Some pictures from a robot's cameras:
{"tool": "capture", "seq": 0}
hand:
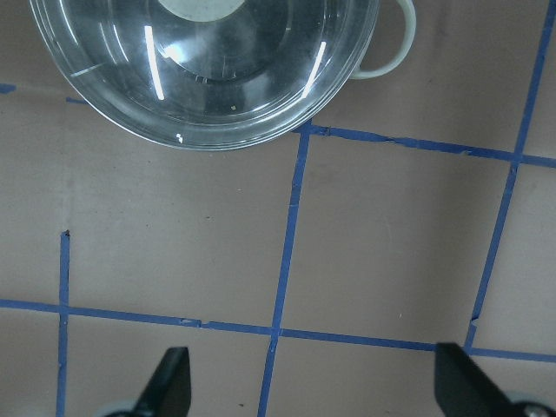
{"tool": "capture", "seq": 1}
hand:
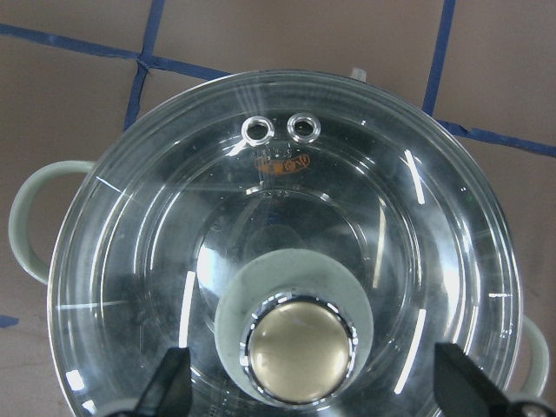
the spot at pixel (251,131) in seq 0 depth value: 12.0 inches
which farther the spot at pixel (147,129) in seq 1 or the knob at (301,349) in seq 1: The spot at pixel (147,129) in seq 1
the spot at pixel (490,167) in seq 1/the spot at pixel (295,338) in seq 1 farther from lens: The spot at pixel (490,167) in seq 1
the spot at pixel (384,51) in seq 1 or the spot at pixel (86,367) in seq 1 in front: The spot at pixel (86,367) in seq 1
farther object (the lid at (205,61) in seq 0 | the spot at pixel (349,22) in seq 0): The lid at (205,61) in seq 0
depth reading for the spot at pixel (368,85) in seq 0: 16.5 inches
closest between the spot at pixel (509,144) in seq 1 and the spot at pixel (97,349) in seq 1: The spot at pixel (97,349) in seq 1
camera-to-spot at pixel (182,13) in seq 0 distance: 14.5 inches
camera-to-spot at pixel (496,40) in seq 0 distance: 16.4 inches
